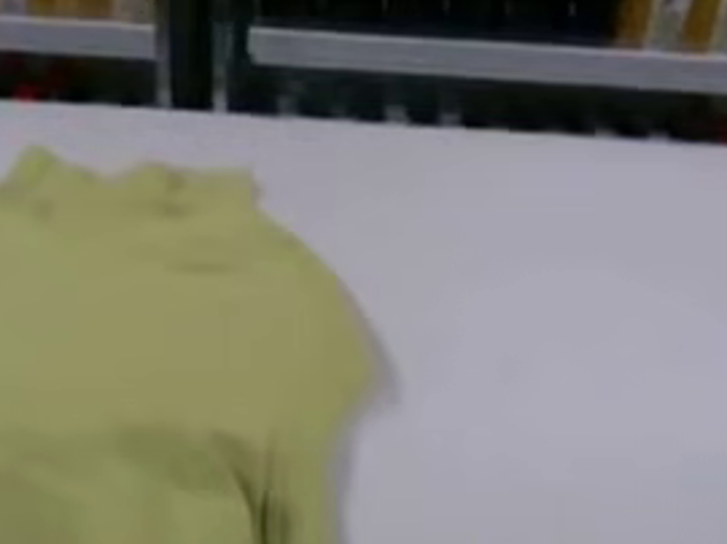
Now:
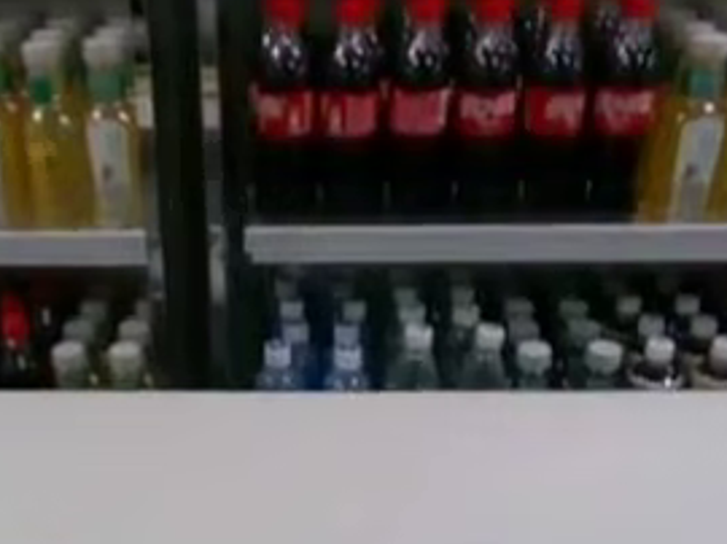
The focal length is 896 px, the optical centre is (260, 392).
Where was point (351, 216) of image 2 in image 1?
[348, 24]
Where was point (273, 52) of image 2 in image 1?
out of view
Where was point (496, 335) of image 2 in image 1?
hidden
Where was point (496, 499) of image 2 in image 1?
[420, 192]
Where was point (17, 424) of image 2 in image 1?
[36, 125]
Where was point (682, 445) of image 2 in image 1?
[581, 173]
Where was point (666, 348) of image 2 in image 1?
hidden
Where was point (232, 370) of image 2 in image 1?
hidden
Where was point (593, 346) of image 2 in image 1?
hidden
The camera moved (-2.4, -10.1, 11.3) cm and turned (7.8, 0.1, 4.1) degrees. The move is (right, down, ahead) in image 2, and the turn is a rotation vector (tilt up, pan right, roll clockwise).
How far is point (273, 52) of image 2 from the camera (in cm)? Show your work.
Match in image 1: out of view, so can't triangulate
Depth ≈ 91.2 cm
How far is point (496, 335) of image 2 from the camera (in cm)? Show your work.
Match in image 1: hidden, so can't triangulate
Depth ≈ 103.3 cm
